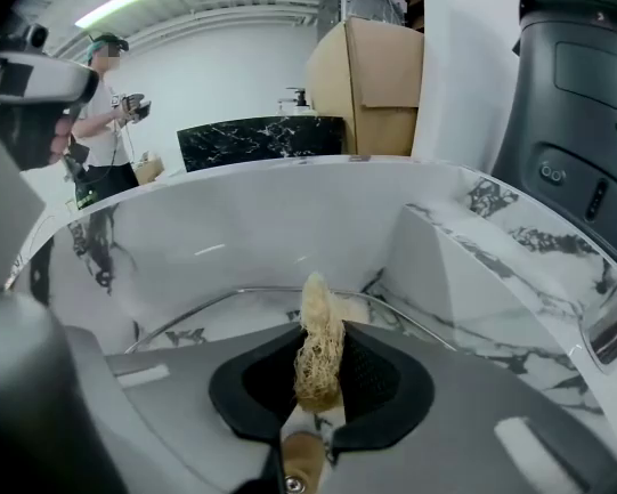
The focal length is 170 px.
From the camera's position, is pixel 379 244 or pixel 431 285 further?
pixel 379 244

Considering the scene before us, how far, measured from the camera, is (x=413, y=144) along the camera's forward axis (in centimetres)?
44.5

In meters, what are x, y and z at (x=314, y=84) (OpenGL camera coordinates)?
(0.005, 0.700, -0.573)

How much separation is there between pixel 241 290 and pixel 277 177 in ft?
0.36

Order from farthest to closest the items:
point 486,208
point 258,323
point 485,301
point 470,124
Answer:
1. point 470,124
2. point 258,323
3. point 486,208
4. point 485,301

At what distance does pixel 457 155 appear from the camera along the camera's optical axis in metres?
0.40

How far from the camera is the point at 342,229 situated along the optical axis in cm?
14.9

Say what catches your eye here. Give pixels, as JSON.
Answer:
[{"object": "loofah", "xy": [318, 342]}]

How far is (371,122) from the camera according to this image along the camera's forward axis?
423mm

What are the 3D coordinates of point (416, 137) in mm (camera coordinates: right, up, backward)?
(337, 349, -421)

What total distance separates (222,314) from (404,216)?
0.22m

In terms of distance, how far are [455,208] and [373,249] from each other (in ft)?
0.34

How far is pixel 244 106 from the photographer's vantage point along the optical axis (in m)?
1.73

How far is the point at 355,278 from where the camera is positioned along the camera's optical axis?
7.97 inches

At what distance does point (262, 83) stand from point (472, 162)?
2.38 meters

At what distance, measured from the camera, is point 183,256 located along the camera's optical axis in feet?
0.41

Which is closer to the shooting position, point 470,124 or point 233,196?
point 233,196

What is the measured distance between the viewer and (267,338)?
8.4 cm
